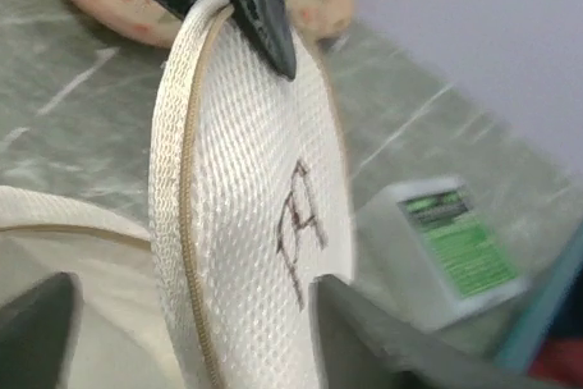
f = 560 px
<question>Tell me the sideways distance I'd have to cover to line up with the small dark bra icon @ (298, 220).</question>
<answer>Right by 3.5 centimetres</answer>
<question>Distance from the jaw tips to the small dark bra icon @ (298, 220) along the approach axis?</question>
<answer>4.5 centimetres</answer>
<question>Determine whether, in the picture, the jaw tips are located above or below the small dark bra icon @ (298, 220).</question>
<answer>Below</answer>
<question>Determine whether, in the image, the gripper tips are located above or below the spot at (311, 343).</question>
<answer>Above</answer>
